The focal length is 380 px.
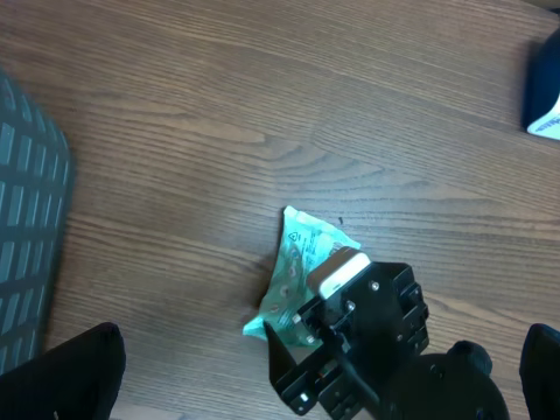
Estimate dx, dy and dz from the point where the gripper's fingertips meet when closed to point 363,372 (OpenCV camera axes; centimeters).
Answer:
(4.3, 6.7, 13.5)

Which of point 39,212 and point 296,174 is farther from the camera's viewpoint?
point 296,174

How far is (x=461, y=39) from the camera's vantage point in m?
0.424

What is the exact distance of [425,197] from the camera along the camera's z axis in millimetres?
404

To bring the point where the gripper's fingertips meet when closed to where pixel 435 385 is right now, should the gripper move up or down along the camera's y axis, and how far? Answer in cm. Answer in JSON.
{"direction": "down", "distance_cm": 4.8}

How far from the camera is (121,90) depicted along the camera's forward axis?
38.8 cm

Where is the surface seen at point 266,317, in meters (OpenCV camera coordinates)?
(-0.012, 0.100, 0.353)

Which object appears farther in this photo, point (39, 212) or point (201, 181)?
point (201, 181)

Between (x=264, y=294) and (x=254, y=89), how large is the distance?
0.211 metres

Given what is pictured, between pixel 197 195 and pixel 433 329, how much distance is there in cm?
28.3

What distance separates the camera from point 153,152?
0.385m

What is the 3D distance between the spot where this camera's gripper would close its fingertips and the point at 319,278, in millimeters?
145

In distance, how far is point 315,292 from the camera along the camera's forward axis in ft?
0.769

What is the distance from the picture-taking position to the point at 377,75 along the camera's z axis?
0.412m

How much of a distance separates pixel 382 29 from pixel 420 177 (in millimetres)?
173

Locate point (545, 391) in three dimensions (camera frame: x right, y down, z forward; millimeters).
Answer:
(63, 43, 83)

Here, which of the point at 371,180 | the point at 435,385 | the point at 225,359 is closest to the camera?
the point at 435,385

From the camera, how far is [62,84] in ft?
1.261

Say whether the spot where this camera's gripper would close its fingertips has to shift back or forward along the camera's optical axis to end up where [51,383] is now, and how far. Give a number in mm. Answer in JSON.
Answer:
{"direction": "back", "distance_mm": 18}

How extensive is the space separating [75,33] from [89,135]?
10.4 centimetres

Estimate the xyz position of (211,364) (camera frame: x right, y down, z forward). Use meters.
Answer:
(-0.065, 0.149, 0.372)

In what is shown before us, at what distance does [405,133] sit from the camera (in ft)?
1.340

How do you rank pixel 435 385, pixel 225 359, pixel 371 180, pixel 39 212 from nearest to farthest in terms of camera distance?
pixel 435 385 < pixel 39 212 < pixel 225 359 < pixel 371 180

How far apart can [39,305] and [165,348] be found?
0.111 metres

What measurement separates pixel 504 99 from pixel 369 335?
1.151ft

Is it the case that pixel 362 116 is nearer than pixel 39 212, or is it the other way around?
pixel 39 212

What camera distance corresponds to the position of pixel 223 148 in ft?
1.283
